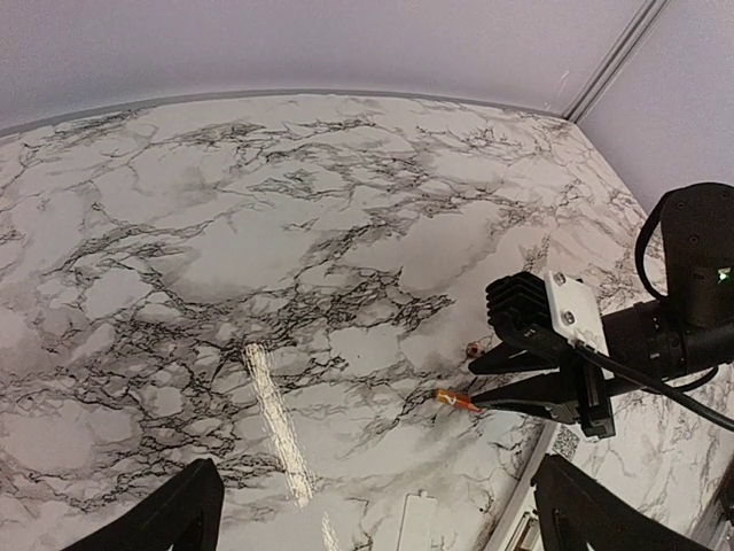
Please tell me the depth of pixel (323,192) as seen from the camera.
Pixel (323,192) sits about 375 millimeters away.

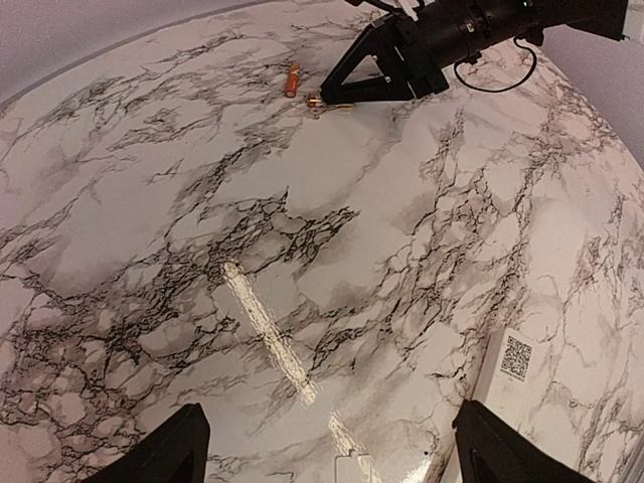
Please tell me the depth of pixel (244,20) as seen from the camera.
Pixel (244,20) sits about 341 millimeters away.

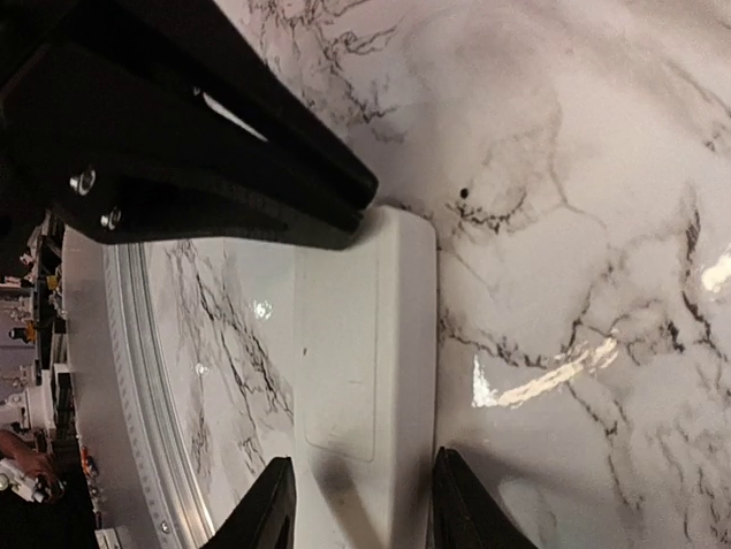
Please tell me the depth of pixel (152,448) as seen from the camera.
Pixel (152,448) sits about 243 millimeters away.

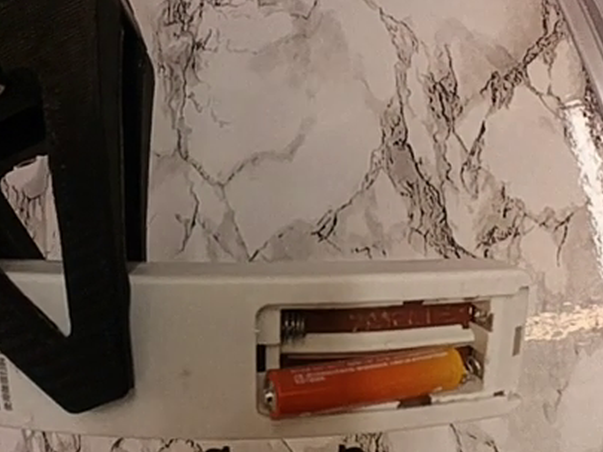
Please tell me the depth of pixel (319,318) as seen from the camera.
Pixel (319,318) sits about 103 millimeters away.

